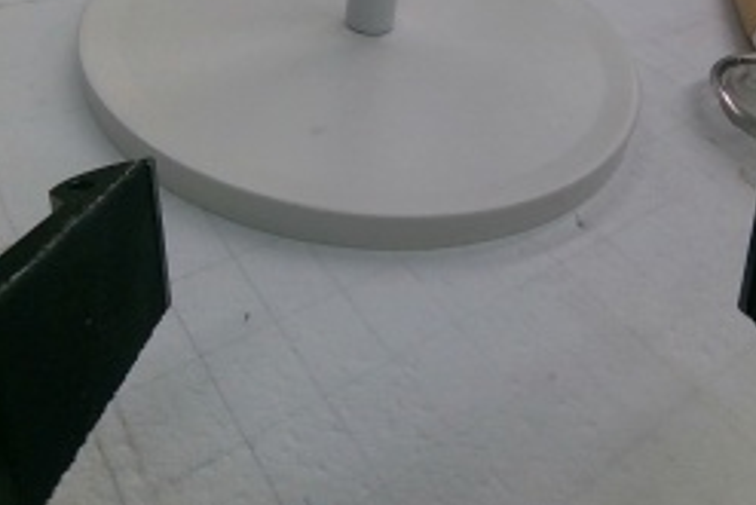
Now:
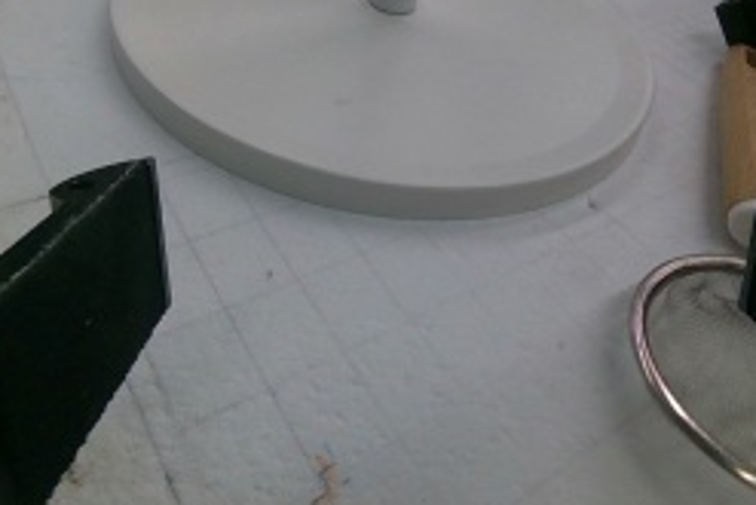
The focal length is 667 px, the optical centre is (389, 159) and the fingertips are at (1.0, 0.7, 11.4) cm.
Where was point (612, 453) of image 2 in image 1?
[609, 491]
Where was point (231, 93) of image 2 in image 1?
[203, 127]
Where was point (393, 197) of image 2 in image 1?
[372, 228]
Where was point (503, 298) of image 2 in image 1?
[490, 329]
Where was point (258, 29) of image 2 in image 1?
[231, 57]
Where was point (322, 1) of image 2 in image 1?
[297, 25]
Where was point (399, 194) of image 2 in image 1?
[378, 225]
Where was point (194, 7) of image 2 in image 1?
[165, 38]
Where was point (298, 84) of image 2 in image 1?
[272, 113]
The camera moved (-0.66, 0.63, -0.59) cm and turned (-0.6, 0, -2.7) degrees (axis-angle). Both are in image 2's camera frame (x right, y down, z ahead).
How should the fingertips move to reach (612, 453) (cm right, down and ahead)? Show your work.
Same point in image 1: (609, 491)
Lens distortion: small
With the camera's turn undone = (609, 491) rotated by (0.6, 0, 2.7) degrees = (592, 492)
Shift in y = 492 - 453 = 39 px
Pixels from centre = 492 - 159 = 333 px
Depth = (focal length * move down - pixels from centre * move ahead) / shift = (667 * 0.63 - 333 * (-0.59)) / 39 = (420.21 - (-196.47)) / 39 = 616.68 / 39 = 15.8 cm
Right of the camera = (x - centre x) * depth / focal length = (612 - 389) * 15.8 / 667 = 5.3 cm
Down from the camera = (y - centre y) * depth / focal length = (453 - 159) * 15.8 / 667 = 7.0 cm
Offset = (right, down, depth) - fingertips = (5.3, 7.0, 15.8) - (1.0, 0.7, 11.4) = (4.3, 6.3, 4.4) cm
If I closed now, would that point be between the fingertips? no
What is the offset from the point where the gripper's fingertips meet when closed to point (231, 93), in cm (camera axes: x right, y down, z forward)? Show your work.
Same point in image 1: (203, 127)
Lens distortion: small
With the camera's turn undone = (203, 127) rotated by (0.6, 0, 2.7) degrees = (205, 111)
Shift in x = 205 - 231 = -26 px
Pixels from centre = 205 - 389 = -184 px
Depth = (focal length * move right - pixels from centre * move ahead) / shift = (667 * (-0.66) - (-184) * (-0.59)) / (-26) = (-440.22 - 108.56) / (-26) = -548.78 / (-26) = 21.1 cm
Right of the camera = (x - centre x) * depth / focal length = (231 - 389) * 21.1 / 667 = -5.0 cm
Down from the camera = (y - centre y) * depth / focal length = (93 - 159) * 21.1 / 667 = -2.1 cm
Offset = (right, down, depth) - fingertips = (-5.0, -2.1, 21.1) - (1.0, 0.7, 11.4) = (-6.0, -2.8, 9.7) cm
If I closed now, would that point be between the fingertips? no
